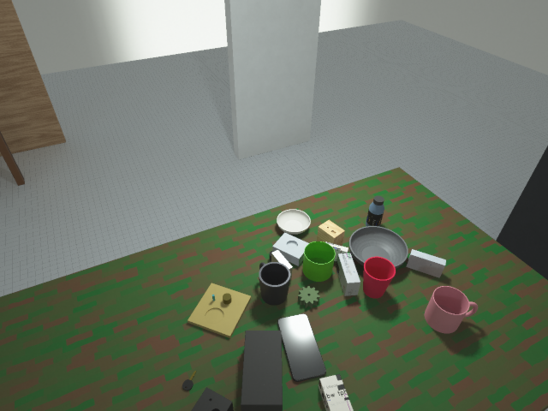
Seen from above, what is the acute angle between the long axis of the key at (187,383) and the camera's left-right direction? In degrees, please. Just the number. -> 67
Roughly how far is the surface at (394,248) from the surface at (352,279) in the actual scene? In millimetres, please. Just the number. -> 213
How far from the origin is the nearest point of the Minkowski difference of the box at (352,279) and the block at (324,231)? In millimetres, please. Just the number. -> 45
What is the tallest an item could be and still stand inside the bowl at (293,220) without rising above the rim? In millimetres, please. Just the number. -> 24
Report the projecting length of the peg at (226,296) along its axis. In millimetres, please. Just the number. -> 17
